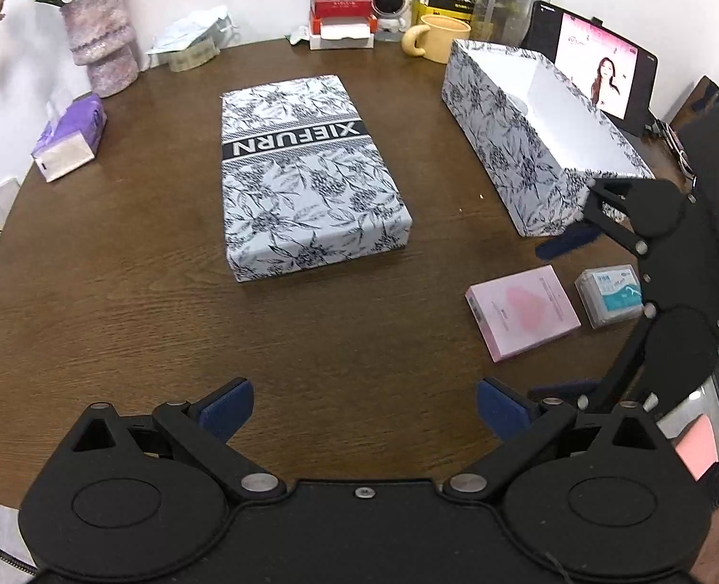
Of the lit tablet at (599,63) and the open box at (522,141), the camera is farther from the lit tablet.
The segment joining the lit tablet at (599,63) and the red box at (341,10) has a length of 480 mm.
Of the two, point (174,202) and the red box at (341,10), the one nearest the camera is point (174,202).
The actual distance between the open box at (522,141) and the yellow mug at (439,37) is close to 354 mm.
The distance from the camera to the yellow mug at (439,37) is 492 mm.
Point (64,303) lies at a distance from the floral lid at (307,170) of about 295 mm.
